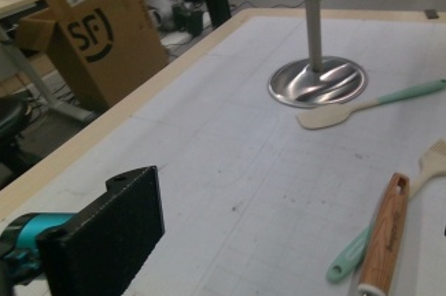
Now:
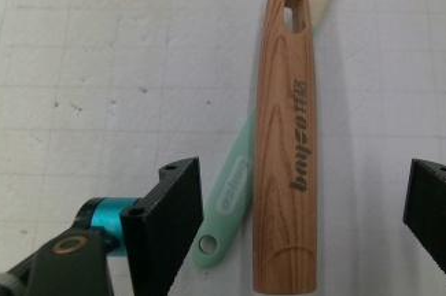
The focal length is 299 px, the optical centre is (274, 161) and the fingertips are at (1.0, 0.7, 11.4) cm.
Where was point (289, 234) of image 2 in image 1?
[380, 264]
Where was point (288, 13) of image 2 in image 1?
[398, 188]
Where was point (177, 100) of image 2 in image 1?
[337, 210]
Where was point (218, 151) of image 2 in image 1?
[351, 234]
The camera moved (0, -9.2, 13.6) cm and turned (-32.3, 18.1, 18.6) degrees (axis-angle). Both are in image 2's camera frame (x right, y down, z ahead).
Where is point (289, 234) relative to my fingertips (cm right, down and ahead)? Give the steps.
In image 1: (380, 264)
Lens distortion: small
Corrected for the turn = (380, 264) rotated by (32.3, -18.1, -18.6) degrees = (278, 69)
Parallax in y = 69 - 234 = -165 px
Pixels from centre = 69 - 161 = -92 px
Depth = (focal length * move down - pixels from centre * move ahead) / parallax = (299 * (-9.2) - (-92) * 13.6) / (-165) = (-2750.8 - (-1251.2)) / (-165) = -1499.6 / (-165) = 9.1 cm
Right of the camera = (x - centre x) * depth / focal length = (289 - 274) * 9.1 / 299 = 0.5 cm
Down from the camera = (y - centre y) * depth / focal length = (234 - 161) * 9.1 / 299 = 2.2 cm
From the fingertips = (right, down, depth) - fingertips = (0.5, 2.2, 9.1) - (1.0, 0.7, 11.4) = (-0.5, 1.5, -2.3) cm
Would closing now pinch that exact spot? maybe
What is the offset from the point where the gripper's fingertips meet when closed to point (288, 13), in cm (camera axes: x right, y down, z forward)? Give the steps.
In image 1: (398, 188)
Lens distortion: small, but the parallax is too slight for a reliable depth
Estimated depth ≈ 12.1 cm
Right of the camera = (x - centre x) * depth / focal length = (288 - 274) * 12.1 / 299 = 0.6 cm
Down from the camera = (y - centre y) * depth / focal length = (13 - 161) * 12.1 / 299 = -6.0 cm
From the fingertips = (right, down, depth) - fingertips = (0.6, -6.0, 12.1) - (1.0, 0.7, 11.4) = (-0.4, -6.7, 0.7) cm
Would closing now pinch that exact spot? no
